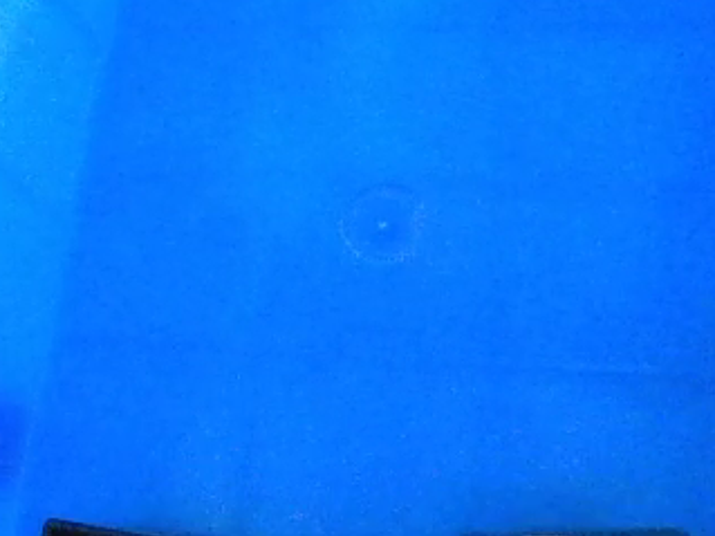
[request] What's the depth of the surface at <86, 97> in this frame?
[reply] 0.173 meters.
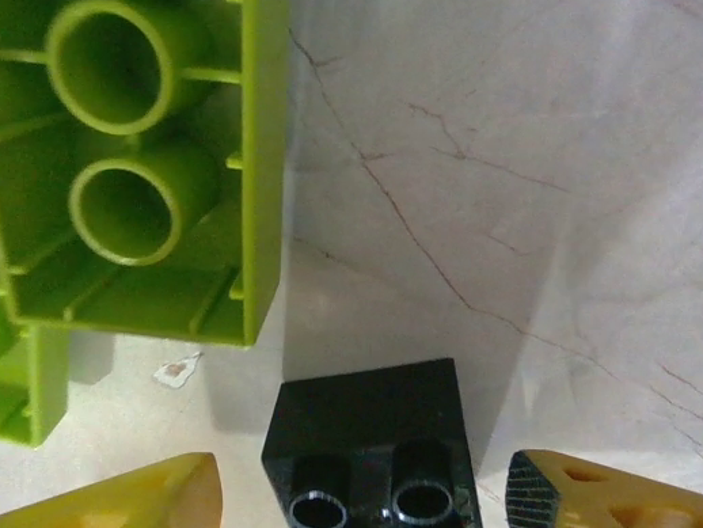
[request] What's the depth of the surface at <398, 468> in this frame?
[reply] 0.078 meters.
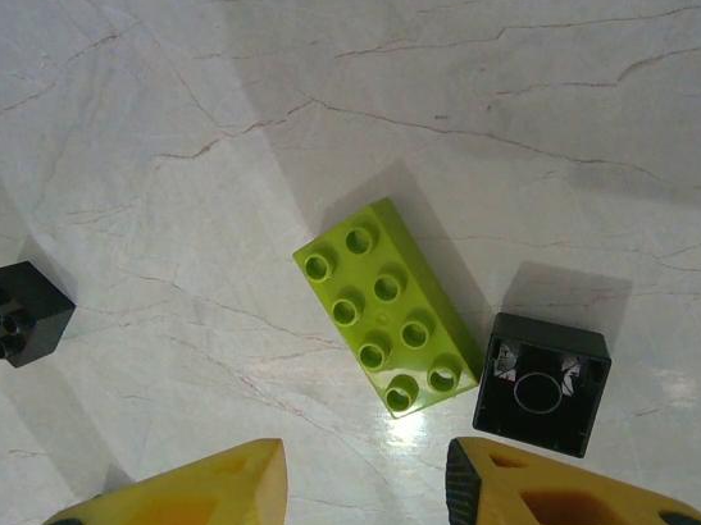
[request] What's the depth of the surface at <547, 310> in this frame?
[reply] 0.156 meters.
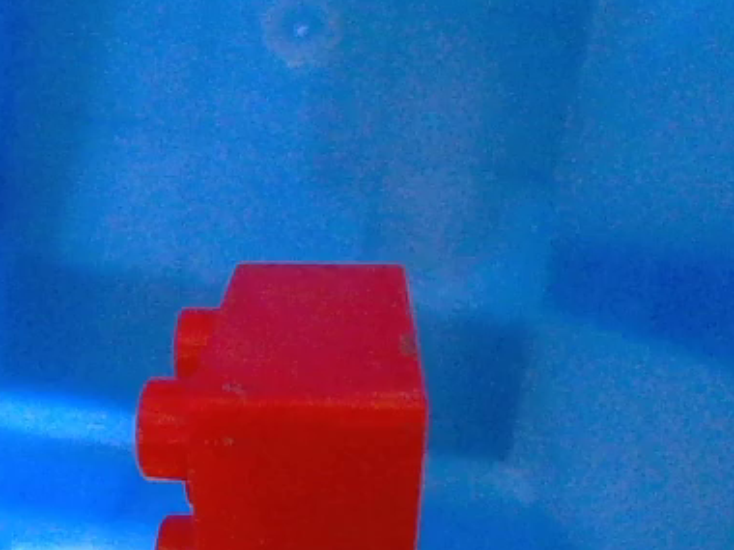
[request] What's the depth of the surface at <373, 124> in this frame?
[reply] 0.177 meters.
